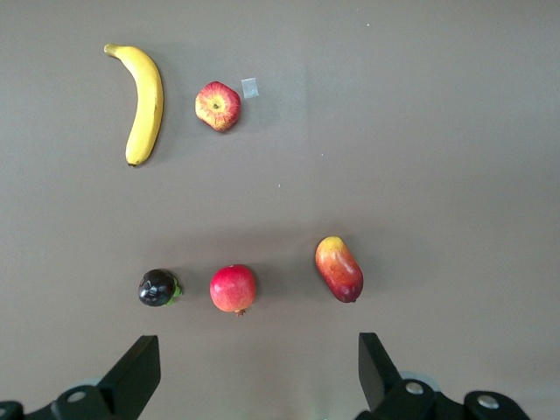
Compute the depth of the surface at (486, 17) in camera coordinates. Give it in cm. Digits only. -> 54.4
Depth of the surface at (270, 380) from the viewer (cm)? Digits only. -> 65.6
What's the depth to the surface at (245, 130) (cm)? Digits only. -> 56.7
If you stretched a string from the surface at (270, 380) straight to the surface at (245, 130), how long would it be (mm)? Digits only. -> 472
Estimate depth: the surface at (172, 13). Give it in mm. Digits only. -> 531
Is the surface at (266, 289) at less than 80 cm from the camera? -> yes
